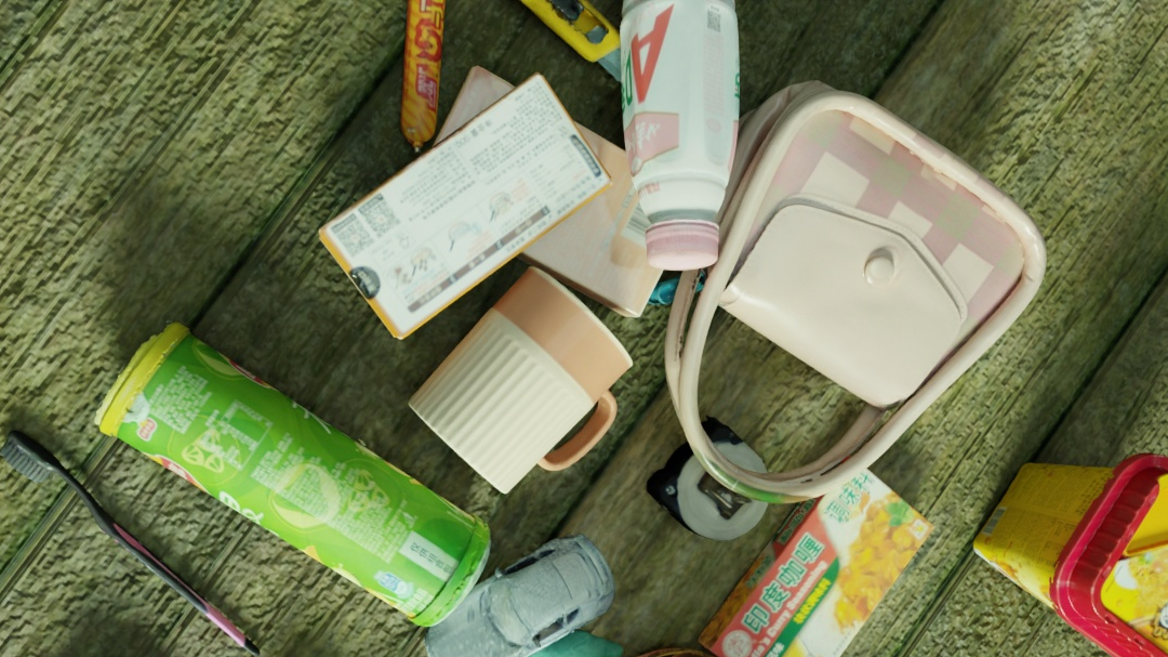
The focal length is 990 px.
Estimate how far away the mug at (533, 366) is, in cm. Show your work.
Edges: (598, 319), (464, 462)
Physical size parallel to the image plane ≈ 11.5 cm
Size in the image = √((598 - 464)² + (462 - 319)²) = 196 px
Distance from the camera = focal length × physical size / size in the image = 990 × 11.5 / 196 = 58.1 cm
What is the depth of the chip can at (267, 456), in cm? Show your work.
Edges: (121, 371), (466, 595)
Physical size parallel to the image plane ≈ 23.1 cm
Size in the image = √((466 - 121)² + (595 - 371)²) = 411 px
Distance from the camera = focal length × physical size / size in the image = 990 × 23.1 / 411 = 55.6 cm
